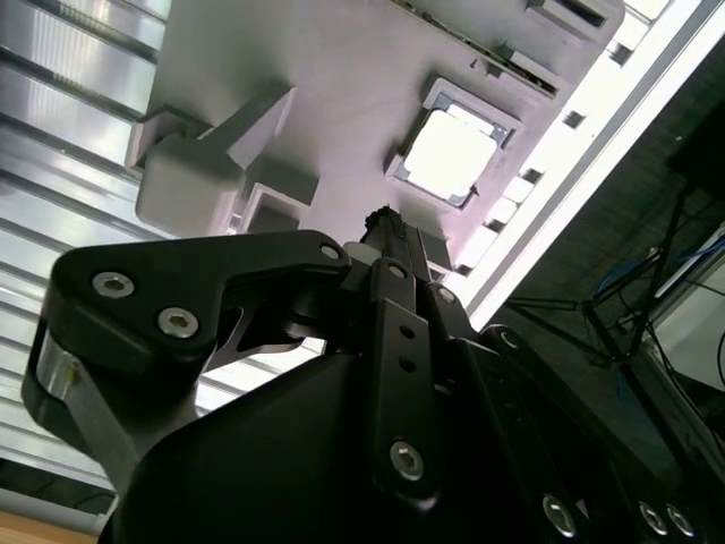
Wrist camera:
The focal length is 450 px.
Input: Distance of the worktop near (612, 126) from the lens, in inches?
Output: 10.5in.
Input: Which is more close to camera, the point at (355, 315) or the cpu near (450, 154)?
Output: The point at (355, 315).
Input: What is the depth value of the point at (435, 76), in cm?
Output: 25.1cm.
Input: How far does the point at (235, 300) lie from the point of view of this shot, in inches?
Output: 3.8in.
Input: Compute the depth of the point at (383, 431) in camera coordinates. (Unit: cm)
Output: 6.8cm.
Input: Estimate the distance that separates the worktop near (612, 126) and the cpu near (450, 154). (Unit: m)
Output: 0.102m.
